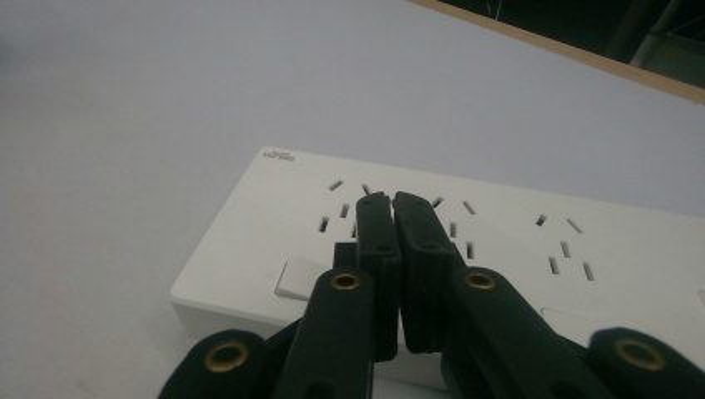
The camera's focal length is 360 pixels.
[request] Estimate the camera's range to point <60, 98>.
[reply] About 24.0 cm.
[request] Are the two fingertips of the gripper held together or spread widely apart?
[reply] Held together
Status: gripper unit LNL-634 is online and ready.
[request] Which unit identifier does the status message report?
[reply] The status message reports the unit identifier LNL-634.
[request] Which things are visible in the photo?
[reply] A black gripper, a white power strip and a pale tabletop with a wood-coloured edge are visible.
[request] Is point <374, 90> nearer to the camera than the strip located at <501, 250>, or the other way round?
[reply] The strip located at <501, 250>.
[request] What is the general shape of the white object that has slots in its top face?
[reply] A long rectangular block
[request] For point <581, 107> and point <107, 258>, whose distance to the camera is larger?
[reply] Point <581, 107>.
